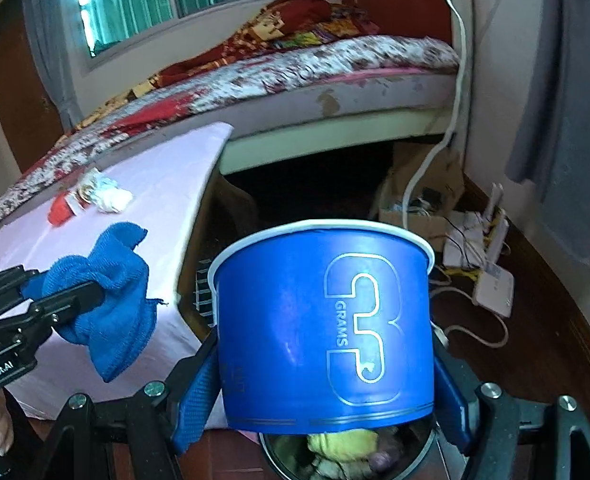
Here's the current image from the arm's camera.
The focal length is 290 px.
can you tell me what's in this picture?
a gripper holds a big blue tub over a bin with some crumpled stuff in it, while another gripper on the left holds a blue cloth, in a room with a bed, a white-covered table and some white networking gear on the floor.

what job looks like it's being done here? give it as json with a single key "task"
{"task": "tidying up, with a tub held over a bin and a cloth in the other gripper"}

Depth estimate for the blue paper cup @ (323, 328), please. (Unit: metres) Just the number.
0.07

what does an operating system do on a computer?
it manages the hardware and lets other programs run on it.

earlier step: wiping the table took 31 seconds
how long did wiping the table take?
31 seconds

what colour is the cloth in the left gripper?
the cloth is blue.

Give the depth of the bin @ (289, 471) relative to the camera. (Unit: metres) Just the number.
0.28

